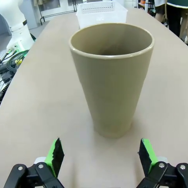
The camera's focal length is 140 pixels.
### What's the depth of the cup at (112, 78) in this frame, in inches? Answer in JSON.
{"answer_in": 5.0}

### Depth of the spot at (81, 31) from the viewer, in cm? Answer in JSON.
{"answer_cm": 15.6}

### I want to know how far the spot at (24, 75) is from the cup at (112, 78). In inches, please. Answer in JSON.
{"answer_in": 13.4}

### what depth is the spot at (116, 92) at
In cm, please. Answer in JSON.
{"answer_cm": 14.1}

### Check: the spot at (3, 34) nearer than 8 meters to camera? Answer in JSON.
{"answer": true}

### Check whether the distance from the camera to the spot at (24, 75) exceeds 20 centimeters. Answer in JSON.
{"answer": true}

